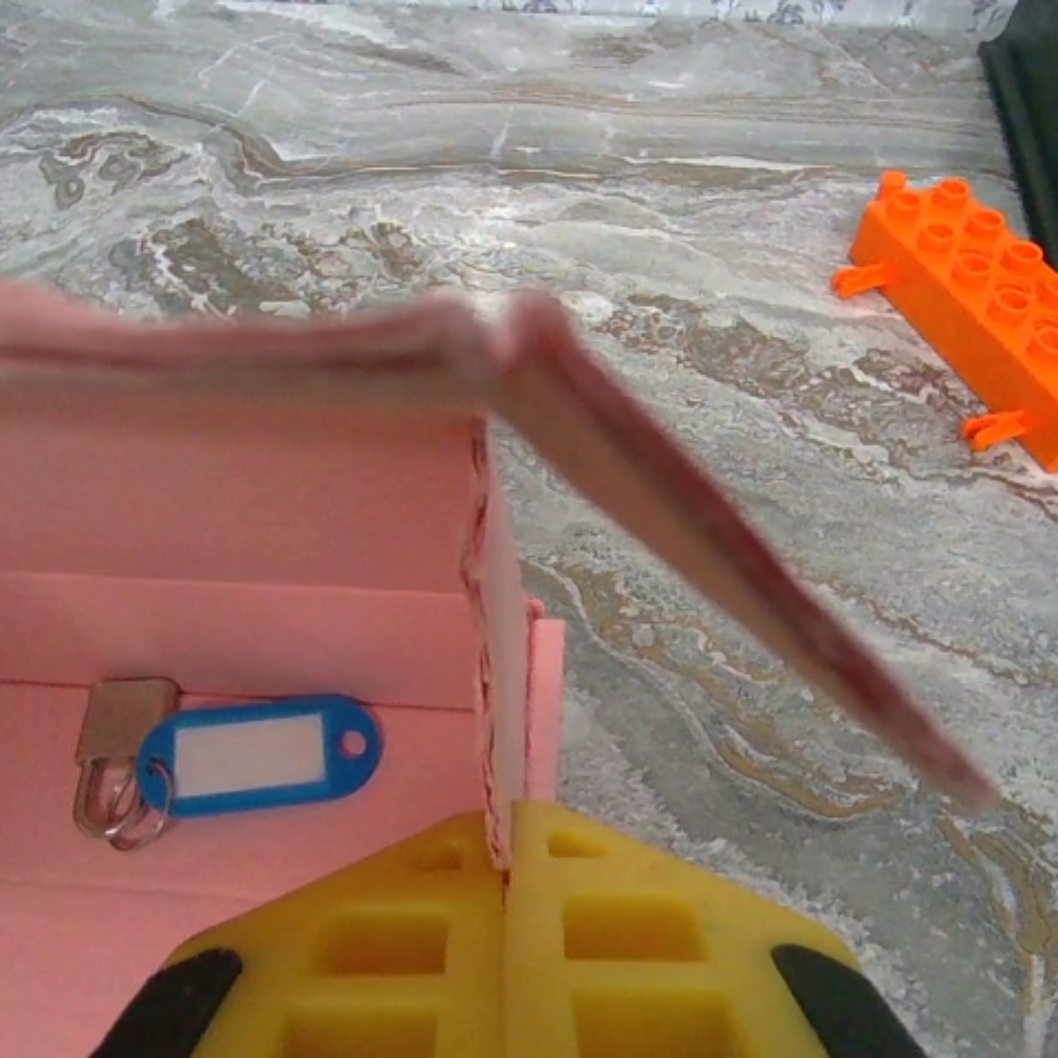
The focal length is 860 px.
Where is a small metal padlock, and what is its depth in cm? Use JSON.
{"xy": [126, 710], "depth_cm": 17.0}
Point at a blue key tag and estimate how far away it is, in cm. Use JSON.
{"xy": [298, 750], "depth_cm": 16.3}
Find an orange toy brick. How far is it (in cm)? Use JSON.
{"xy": [1056, 369], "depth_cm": 21.6}
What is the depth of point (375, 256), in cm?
28.2
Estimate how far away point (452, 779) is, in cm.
16.3
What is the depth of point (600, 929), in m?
0.072
